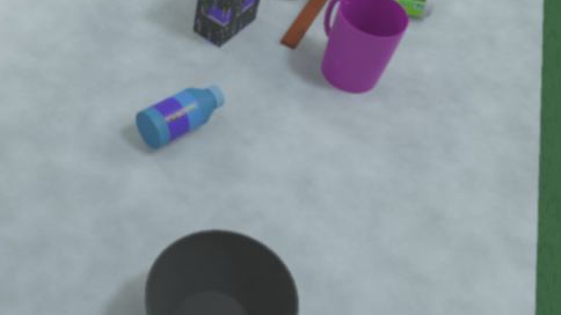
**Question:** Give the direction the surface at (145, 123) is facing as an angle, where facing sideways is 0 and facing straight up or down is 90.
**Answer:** approx. 1°

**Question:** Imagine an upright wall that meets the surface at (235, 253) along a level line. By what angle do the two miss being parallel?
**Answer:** approx. 17°

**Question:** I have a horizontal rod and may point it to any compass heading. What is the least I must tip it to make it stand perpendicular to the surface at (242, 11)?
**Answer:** approx. 0°

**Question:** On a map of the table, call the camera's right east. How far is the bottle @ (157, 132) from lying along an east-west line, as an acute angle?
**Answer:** approx. 43°

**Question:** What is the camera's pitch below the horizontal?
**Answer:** approx. 49°

